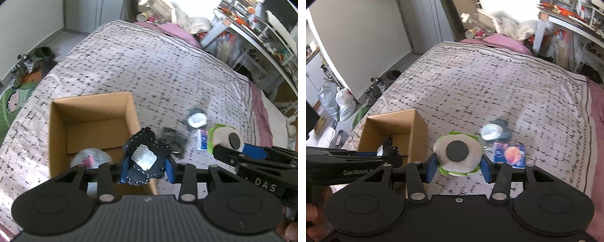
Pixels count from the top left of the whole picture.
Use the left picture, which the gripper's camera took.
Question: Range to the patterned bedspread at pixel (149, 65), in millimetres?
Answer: 439 mm.

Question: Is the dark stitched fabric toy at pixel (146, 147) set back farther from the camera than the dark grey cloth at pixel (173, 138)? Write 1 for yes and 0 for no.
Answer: 0

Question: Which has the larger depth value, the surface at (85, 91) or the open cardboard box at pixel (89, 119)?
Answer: It would be the surface at (85, 91).

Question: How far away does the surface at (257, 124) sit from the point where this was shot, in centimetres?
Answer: Estimated at 46.6 cm.

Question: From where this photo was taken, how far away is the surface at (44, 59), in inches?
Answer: I'd say 33.9 in.

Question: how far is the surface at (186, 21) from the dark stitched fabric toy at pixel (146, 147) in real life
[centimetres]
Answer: Just about 88.5 cm.

